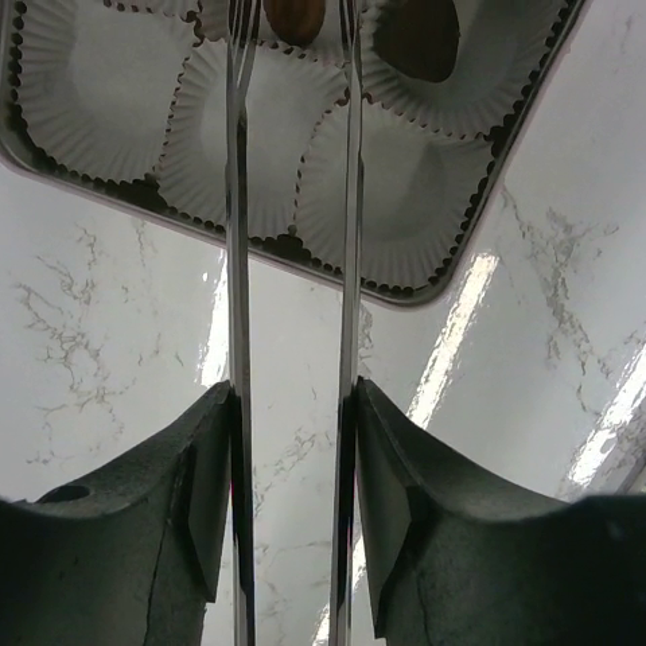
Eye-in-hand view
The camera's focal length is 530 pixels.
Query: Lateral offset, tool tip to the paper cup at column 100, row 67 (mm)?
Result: 82 mm to the left
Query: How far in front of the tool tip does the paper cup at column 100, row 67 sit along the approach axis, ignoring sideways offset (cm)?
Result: ~14.4 cm
